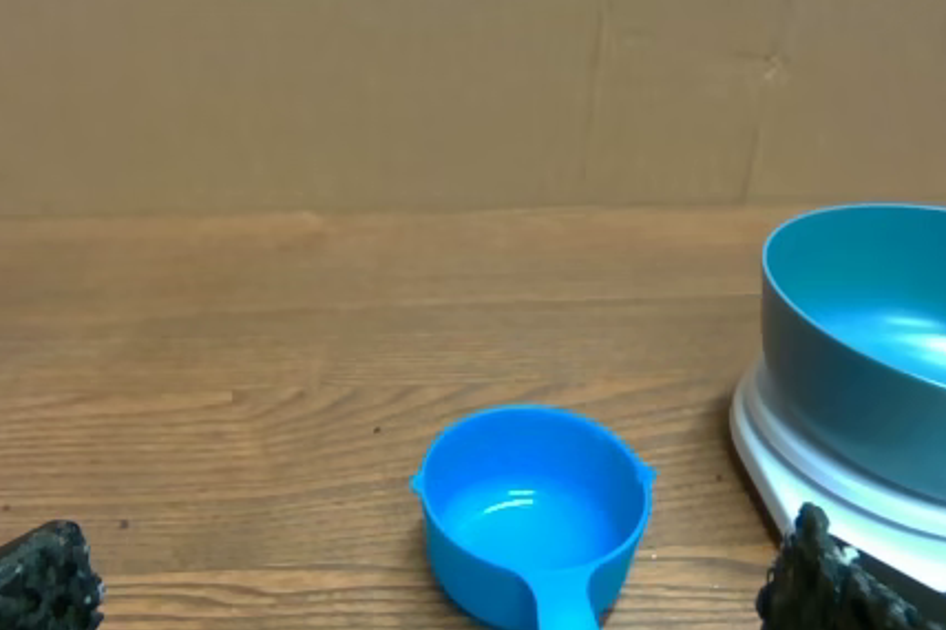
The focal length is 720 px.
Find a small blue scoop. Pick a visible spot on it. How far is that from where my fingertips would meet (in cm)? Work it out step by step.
Where the fingertips would meet: pixel (438, 563), depth ≈ 9.5 cm
Small blue scoop: pixel (529, 483), depth ≈ 31.4 cm
Forward = object depth − fingertip depth = 31.4 − 9.5 = 21.9 cm
Right of the fingertips ≈ 3.7 cm
Down from the fingertips ≈ 4.2 cm
Straight-line distance = √(forward² + right² + down²) = √(21.9² + 3.7² + 4.2²) = 22.6 cm
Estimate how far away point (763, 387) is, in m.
0.332
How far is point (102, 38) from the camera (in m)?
0.541
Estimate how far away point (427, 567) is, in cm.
29.6
